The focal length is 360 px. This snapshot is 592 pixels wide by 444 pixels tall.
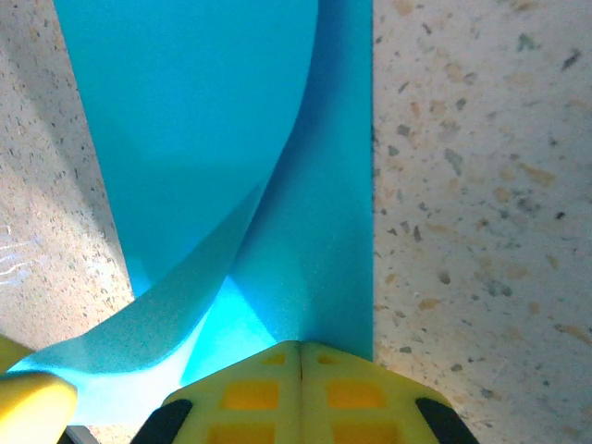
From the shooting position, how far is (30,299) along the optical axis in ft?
0.82

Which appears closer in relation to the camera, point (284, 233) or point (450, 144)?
point (450, 144)

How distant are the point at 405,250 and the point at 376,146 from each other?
0.066ft

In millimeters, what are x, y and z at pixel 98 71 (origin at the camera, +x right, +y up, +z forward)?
(-64, 50, 115)

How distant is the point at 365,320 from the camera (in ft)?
0.26

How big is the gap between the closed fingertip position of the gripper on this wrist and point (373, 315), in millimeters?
27

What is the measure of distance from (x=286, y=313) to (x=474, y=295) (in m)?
0.05

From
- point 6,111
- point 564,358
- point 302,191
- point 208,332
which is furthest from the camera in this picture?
point 6,111

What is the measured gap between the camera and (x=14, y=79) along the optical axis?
0.517ft

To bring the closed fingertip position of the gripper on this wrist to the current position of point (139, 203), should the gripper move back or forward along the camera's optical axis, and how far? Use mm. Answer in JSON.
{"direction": "forward", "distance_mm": 29}

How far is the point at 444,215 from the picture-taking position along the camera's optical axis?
62mm

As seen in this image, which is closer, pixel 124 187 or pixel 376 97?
pixel 376 97

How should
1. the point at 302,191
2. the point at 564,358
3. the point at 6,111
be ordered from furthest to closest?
the point at 6,111
the point at 302,191
the point at 564,358

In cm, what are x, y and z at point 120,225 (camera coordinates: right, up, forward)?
(-6.6, 0.0, 13.5)

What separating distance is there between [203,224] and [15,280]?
23.9 cm

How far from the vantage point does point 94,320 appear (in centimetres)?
18.1

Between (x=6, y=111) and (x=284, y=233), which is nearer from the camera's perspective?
(x=284, y=233)

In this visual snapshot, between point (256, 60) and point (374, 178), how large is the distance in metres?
0.04

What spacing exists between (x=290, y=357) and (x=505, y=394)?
0.04 metres

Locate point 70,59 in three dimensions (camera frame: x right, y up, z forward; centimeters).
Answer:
(-7.8, 5.7, 12.4)

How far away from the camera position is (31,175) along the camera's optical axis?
17.8 cm

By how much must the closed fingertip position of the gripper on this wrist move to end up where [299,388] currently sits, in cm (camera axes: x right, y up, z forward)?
(-0.1, 0.4, -2.5)

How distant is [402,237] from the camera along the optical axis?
68 mm

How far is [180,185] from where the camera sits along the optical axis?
0.346 ft

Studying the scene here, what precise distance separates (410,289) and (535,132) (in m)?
0.03

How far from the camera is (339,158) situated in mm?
71

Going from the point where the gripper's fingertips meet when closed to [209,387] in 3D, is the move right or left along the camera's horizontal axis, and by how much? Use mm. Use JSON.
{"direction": "left", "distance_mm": 18}
